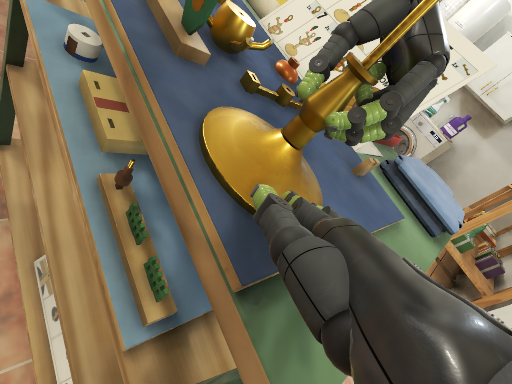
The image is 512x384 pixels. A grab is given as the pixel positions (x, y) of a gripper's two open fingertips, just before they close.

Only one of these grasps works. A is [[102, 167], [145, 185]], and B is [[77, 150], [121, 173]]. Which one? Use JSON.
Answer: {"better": "A", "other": "finger_hits_object"}

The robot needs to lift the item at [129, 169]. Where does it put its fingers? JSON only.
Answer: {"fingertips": [[107, 171], [142, 178]]}

